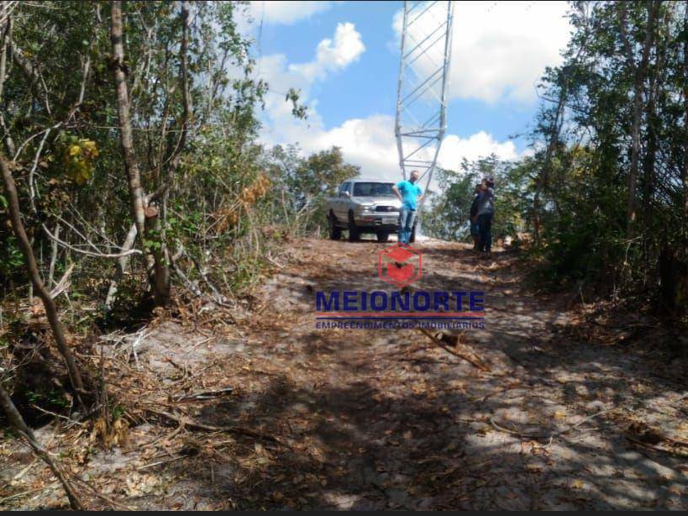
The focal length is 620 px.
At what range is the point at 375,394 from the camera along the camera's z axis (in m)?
6.52

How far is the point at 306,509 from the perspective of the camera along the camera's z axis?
4581mm

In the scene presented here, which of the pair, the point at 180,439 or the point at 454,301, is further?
the point at 454,301

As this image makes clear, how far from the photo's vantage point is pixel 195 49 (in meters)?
8.92

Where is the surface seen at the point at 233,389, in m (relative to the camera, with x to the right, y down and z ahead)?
(-1.16, 1.38, 6.54)

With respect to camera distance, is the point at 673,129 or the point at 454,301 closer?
the point at 673,129

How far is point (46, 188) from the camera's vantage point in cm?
746

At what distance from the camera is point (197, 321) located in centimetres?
808

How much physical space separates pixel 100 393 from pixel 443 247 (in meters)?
10.6

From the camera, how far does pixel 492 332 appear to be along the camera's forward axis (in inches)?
313

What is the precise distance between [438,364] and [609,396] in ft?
6.16

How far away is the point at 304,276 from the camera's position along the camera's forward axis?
1072cm

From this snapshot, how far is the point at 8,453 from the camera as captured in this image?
524 centimetres

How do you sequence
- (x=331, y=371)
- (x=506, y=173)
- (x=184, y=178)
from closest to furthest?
(x=331, y=371) → (x=184, y=178) → (x=506, y=173)

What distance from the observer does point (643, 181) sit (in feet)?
27.0

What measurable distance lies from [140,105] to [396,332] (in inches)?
195

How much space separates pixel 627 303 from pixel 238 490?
5734 millimetres

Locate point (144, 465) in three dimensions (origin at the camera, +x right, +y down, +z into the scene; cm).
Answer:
(-163, 170, 514)

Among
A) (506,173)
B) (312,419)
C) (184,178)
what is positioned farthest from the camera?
(506,173)

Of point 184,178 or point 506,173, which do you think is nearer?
point 184,178

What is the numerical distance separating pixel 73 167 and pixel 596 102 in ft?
26.6

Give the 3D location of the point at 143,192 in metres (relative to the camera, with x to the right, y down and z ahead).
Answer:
(-2.51, -0.81, 7.84)

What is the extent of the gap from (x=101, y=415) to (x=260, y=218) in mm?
5419
